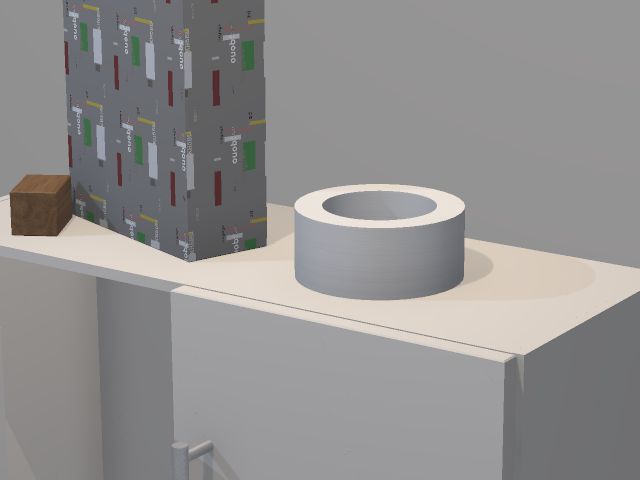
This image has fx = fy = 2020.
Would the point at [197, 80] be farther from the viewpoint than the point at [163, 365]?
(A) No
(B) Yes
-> (A) No
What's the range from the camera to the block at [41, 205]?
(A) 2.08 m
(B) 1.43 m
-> (B) 1.43 m
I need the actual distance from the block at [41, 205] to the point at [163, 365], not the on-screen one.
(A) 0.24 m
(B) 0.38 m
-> (A) 0.24 m
